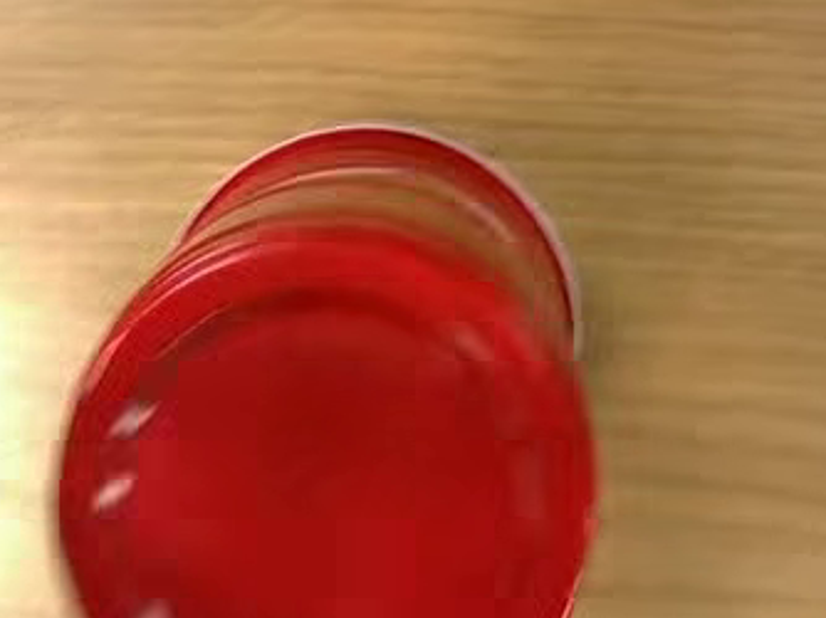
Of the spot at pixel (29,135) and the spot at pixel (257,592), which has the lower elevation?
spot at pixel (29,135)
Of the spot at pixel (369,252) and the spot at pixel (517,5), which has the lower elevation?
spot at pixel (517,5)
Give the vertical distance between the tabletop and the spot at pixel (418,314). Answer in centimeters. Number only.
11.4
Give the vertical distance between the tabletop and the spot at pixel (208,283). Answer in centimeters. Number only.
11.4
